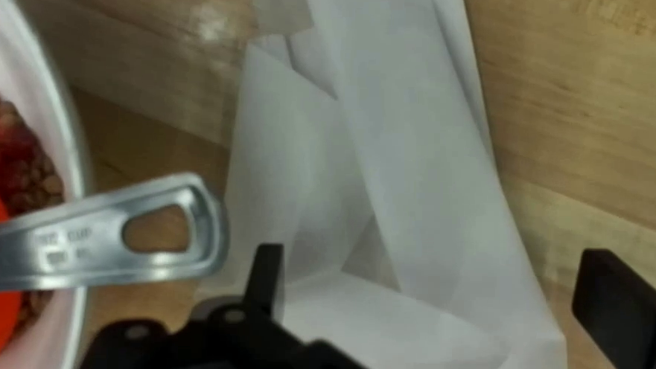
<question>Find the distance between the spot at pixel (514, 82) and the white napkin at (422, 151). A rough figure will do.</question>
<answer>Somewhere around 4 centimeters.</answer>
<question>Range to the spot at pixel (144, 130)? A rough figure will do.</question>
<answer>Maybe 19 centimeters.</answer>
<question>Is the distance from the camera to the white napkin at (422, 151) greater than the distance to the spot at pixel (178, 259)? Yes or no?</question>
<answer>yes</answer>
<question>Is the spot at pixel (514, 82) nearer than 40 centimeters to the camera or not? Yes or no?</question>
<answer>yes</answer>
